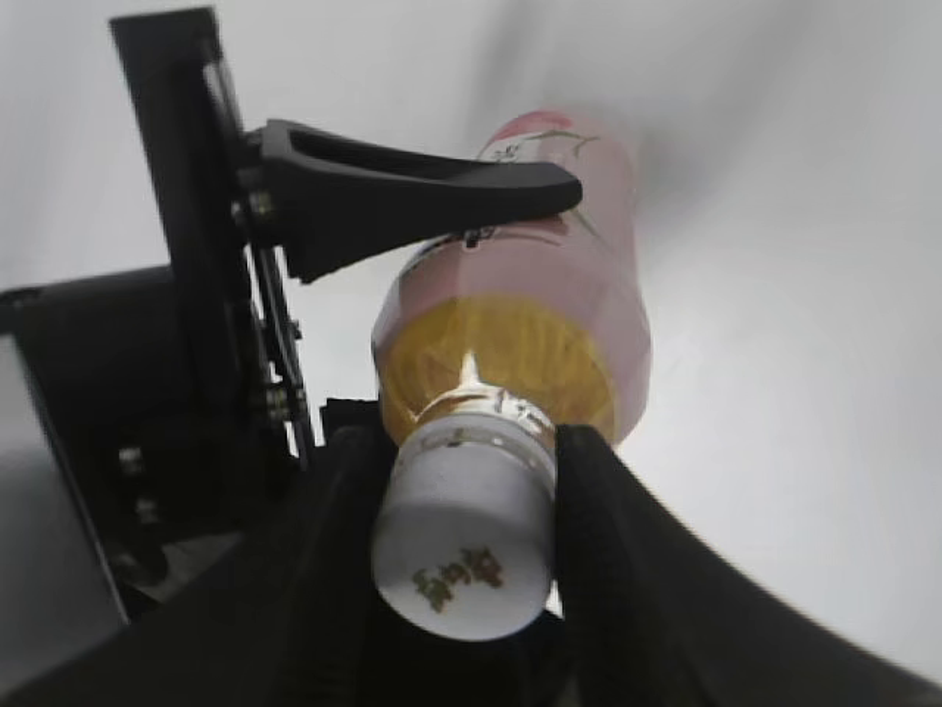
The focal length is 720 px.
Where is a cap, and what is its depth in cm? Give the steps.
Location: (462, 541)
Endpoints: (460, 638), (466, 414)
Span in pixels = √((466 − 460)² + (638 − 414)²) = 224 px
True span ≈ 3.2 cm
Depth = focal length × true span / span in pixels = 720 × 3.2 / 224 = 10.3 cm
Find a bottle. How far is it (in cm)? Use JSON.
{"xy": [511, 335], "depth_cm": 13.7}
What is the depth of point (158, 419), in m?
0.148
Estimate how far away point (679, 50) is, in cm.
30.2
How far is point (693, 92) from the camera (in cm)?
30.3
